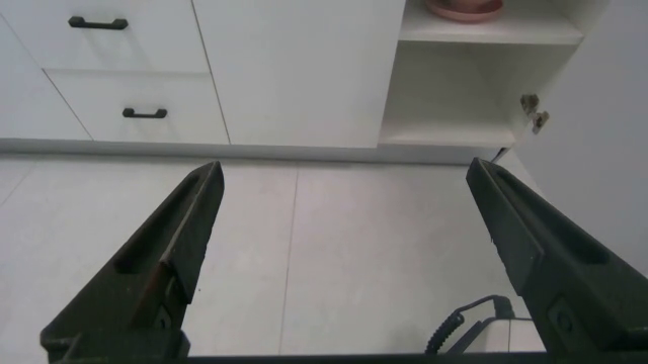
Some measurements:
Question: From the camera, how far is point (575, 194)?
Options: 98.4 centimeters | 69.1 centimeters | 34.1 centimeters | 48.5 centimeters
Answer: 69.1 centimeters

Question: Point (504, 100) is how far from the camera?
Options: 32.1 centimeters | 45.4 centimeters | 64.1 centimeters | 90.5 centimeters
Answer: 90.5 centimeters

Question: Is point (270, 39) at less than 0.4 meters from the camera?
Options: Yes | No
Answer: No

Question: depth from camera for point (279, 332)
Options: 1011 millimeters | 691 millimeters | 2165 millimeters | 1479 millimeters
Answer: 691 millimeters

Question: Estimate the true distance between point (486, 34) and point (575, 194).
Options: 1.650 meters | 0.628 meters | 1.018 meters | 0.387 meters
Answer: 0.387 meters

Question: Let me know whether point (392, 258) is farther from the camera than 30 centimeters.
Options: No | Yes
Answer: Yes

